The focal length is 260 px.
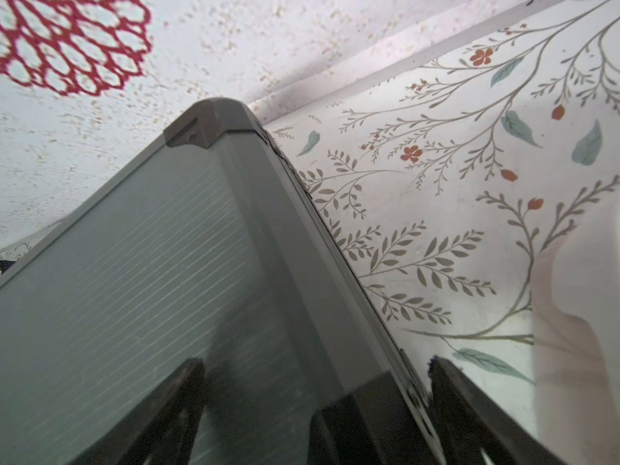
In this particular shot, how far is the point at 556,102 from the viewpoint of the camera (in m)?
0.173

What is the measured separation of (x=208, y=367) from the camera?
103 millimetres

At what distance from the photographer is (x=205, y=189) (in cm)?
13.1

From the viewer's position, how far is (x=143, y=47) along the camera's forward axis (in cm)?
22.4

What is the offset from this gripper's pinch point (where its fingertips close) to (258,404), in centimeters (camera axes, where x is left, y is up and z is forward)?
(2.1, -0.6, -0.6)

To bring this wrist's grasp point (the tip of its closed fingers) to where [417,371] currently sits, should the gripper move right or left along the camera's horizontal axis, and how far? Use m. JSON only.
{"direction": "right", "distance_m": 0.064}

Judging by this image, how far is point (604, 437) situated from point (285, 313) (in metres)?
0.167

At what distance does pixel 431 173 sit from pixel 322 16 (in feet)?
0.520

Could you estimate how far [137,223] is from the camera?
0.144 metres

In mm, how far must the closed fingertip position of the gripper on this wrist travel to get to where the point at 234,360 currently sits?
32

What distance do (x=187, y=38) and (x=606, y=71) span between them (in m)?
0.313

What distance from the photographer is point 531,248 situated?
15.6 centimetres

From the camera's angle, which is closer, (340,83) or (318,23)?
(318,23)

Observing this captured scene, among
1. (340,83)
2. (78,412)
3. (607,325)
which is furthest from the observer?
(340,83)

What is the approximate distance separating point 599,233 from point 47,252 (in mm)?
279

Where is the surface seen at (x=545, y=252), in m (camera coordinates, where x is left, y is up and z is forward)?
(-0.142, -0.011, 0.153)

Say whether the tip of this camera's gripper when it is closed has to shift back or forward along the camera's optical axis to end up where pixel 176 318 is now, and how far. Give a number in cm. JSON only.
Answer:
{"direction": "forward", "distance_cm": 2.0}

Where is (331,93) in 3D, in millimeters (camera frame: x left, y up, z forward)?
(-23, 133, 263)

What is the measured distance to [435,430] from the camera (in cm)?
8.4

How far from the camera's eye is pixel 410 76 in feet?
0.732

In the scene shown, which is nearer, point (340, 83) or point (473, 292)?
point (473, 292)

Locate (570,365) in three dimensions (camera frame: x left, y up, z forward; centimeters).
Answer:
(-13.9, -6.6, 13.5)

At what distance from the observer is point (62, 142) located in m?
0.294

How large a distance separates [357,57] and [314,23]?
5.3 cm

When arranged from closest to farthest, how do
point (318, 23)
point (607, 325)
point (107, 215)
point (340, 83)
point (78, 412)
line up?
1. point (607, 325)
2. point (78, 412)
3. point (107, 215)
4. point (318, 23)
5. point (340, 83)

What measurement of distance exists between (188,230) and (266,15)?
192 millimetres

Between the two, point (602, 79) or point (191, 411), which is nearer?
point (191, 411)
